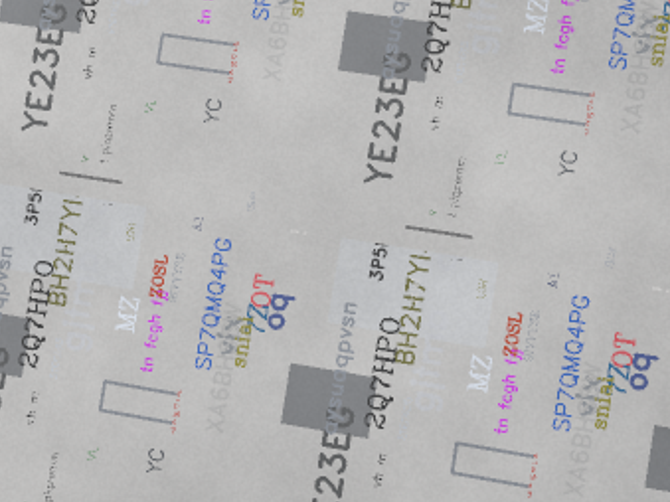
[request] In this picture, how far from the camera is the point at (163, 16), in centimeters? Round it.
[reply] approximately 22 centimeters
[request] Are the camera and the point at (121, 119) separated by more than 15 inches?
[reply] no
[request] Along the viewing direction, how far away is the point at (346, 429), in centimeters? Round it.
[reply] approximately 22 centimeters
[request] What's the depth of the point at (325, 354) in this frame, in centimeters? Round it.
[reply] approximately 22 centimeters
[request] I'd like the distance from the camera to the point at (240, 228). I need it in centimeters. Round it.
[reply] approximately 22 centimeters
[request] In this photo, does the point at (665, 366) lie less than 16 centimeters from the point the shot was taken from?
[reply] no
